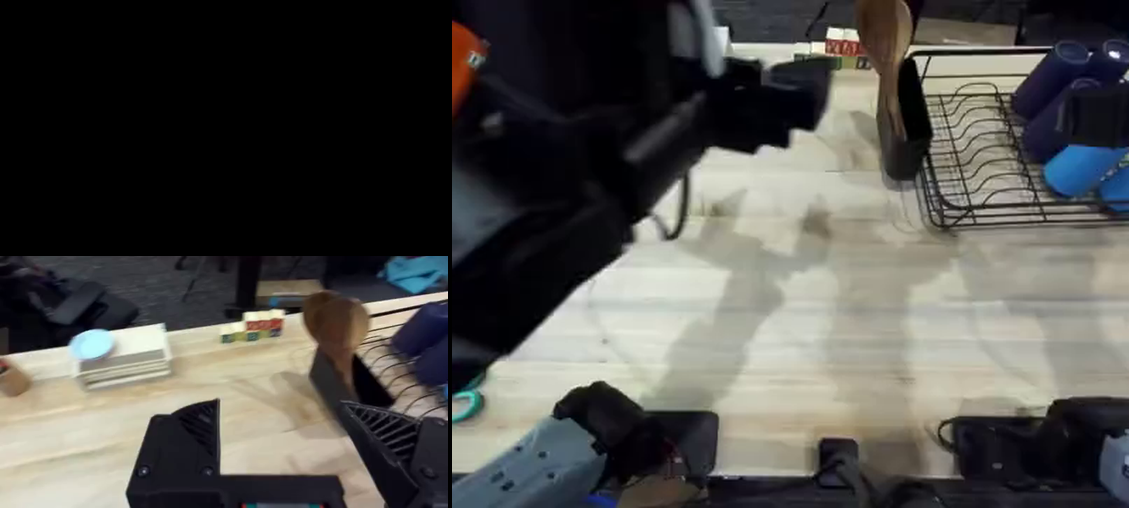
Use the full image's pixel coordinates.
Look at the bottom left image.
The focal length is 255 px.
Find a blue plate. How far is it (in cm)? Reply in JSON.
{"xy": [92, 343], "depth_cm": 50.5}
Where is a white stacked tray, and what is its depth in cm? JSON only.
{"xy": [126, 361], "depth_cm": 51.8}
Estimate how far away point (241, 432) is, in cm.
48.1
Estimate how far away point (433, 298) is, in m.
0.758
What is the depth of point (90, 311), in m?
1.035
